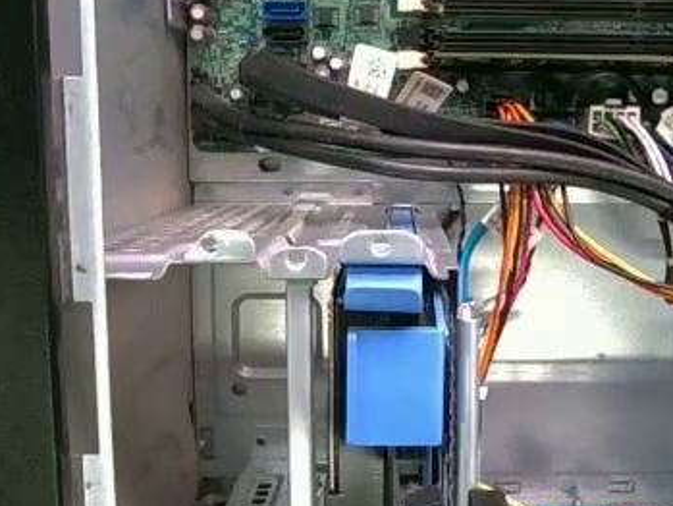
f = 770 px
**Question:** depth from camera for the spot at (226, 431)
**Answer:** 33.3 cm

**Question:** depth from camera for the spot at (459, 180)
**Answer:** 22.7 cm

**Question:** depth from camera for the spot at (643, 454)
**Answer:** 32.5 cm

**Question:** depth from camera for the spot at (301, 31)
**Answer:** 28.6 cm

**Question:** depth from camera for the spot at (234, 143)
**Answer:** 29.7 cm

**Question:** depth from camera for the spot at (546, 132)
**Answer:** 23.3 cm

